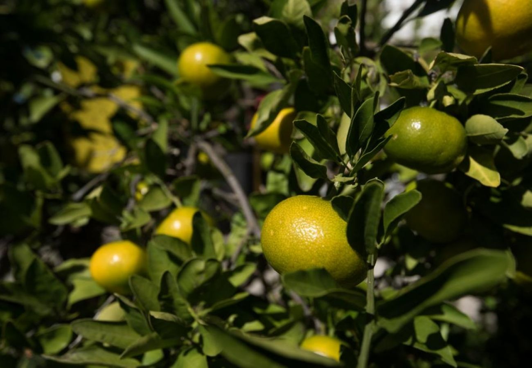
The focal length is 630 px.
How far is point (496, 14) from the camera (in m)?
0.44
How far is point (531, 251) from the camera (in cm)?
50.3
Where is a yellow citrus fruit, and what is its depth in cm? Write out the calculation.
Position in the image: (310, 240)
Endpoints: (268, 215), (365, 272)
Span in the image = √((365 − 268)² + (272 − 215)²) = 113 px
Actual span ≈ 6.5 cm
Depth = focal length × actual span / span in the image = 630 × 6.5 / 113 = 36.2 cm
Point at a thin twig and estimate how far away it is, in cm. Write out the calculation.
Position in the image: (233, 186)
Endpoints: (204, 140), (260, 233)
Span in the image = √((260 − 204)² + (233 − 140)²) = 109 px
Actual span ≈ 10.3 cm
Depth = focal length × actual span / span in the image = 630 × 10.3 / 109 = 59.5 cm
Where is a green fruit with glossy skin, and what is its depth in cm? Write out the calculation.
Position in the image: (427, 140)
Endpoints: (385, 134), (466, 146)
Span in the image = √((466 − 385)² + (146 − 134)²) = 82 px
Actual span ≈ 5.4 cm
Depth = focal length × actual span / span in the image = 630 × 5.4 / 82 = 41.5 cm
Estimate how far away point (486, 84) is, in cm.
41.8
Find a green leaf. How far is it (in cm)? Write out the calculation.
Position in the image: (446, 285)
Endpoints: (377, 322), (510, 254)
Span in the image = √((510 − 377)² + (322 − 254)²) = 149 px
Actual span ≈ 7.2 cm
Depth = focal length × actual span / span in the image = 630 × 7.2 / 149 = 30.4 cm
